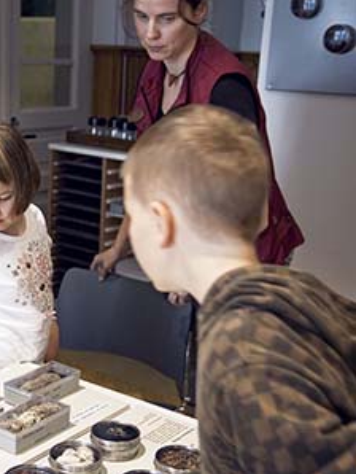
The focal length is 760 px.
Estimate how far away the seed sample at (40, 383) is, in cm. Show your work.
Edges: (22, 389), (58, 373)
Real size ≈ 7.3 cm
Apparent size = sqrt((58 - 22)^2 + (389 - 373)^2) = 39 px
Depth = focal length * real size / apparent size = 760 * 7.3 / 39 = 142.3 cm
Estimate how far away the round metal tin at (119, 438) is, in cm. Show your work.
Edges: (90, 440), (141, 440)
Real size ≈ 8.1 cm
Apparent size = 141 - 90 = 51 px
Depth = focal length * real size / apparent size = 760 * 8.1 / 51 = 120.7 cm
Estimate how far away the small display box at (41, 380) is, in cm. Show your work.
Edges: (2, 387), (79, 377)
Real size ≈ 14.3 cm
Apparent size = sqrt((79 - 2)^2 + (387 - 377)^2) = 78 px
Depth = focal length * real size / apparent size = 760 * 14.3 / 78 = 139.3 cm
